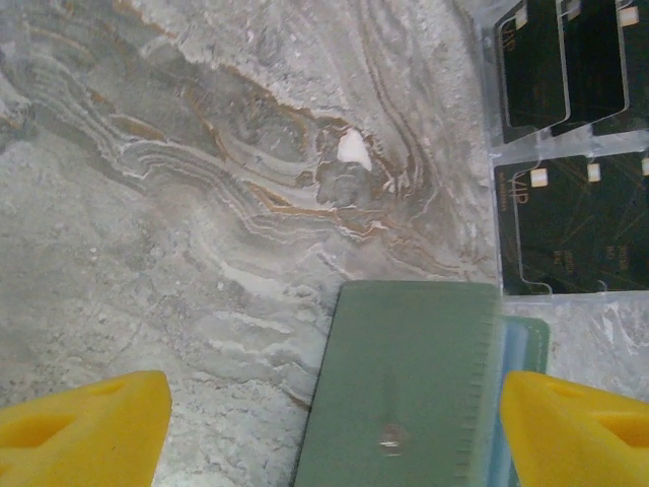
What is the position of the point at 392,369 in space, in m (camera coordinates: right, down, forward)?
(0.024, 0.047, 0.149)

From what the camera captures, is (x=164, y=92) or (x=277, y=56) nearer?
(x=164, y=92)

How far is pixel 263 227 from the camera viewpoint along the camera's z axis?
152 millimetres

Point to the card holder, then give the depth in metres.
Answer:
(406, 386), 0.144 metres

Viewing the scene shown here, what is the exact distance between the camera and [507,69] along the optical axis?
0.259 m

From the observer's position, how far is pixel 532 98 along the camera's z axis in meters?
0.243

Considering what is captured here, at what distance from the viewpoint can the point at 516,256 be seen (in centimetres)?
25.5

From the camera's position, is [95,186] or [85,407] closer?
[85,407]

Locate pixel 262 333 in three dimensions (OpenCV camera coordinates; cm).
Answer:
(-2.5, 3.3, 14.8)

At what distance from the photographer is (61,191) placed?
111 millimetres

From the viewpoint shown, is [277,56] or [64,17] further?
[277,56]

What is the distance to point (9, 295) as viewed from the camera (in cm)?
10.2

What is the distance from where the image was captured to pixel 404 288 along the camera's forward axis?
0.526 ft

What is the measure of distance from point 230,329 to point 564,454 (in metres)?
0.104

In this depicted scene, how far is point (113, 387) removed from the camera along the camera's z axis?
8.1 cm

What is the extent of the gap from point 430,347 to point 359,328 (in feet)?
0.100

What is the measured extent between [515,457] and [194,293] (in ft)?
0.337
